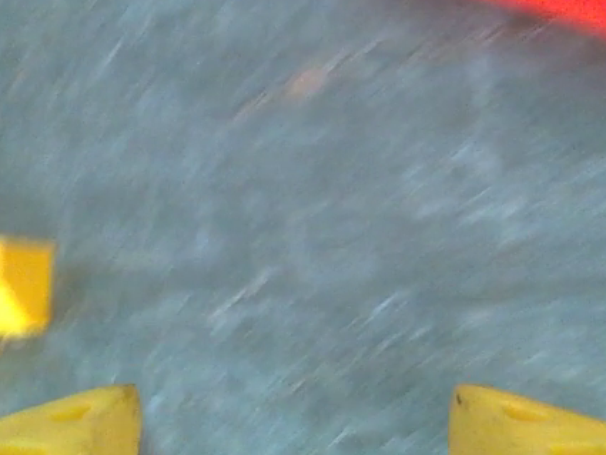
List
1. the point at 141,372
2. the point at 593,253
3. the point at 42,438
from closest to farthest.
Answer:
1. the point at 42,438
2. the point at 593,253
3. the point at 141,372

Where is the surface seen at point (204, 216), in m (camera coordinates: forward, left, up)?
(0.207, 0.037, 0.004)

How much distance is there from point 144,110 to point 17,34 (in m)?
0.07

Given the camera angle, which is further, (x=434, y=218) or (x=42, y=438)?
(x=434, y=218)

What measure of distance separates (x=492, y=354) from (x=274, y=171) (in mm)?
97

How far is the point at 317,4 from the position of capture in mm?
206

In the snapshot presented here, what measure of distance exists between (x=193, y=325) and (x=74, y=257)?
5.6cm

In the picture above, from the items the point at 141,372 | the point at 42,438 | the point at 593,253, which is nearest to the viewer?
the point at 42,438

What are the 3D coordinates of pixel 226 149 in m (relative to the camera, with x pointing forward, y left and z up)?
(0.207, 0.029, 0.029)

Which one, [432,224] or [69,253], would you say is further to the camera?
[69,253]

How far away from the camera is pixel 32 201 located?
0.22 metres

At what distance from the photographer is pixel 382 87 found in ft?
0.65

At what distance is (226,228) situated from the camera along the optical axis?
0.20 meters

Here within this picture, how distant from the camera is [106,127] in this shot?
21.8cm

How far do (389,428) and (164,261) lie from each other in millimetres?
99

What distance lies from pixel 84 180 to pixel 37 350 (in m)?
0.07

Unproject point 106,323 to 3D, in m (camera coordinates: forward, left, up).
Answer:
(0.210, 0.074, -0.036)

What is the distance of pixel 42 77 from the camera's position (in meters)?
0.23

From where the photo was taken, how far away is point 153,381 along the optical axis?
204 mm

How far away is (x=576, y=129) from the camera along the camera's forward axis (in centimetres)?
18.4

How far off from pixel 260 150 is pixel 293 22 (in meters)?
0.05

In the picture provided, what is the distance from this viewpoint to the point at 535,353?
18.1 centimetres
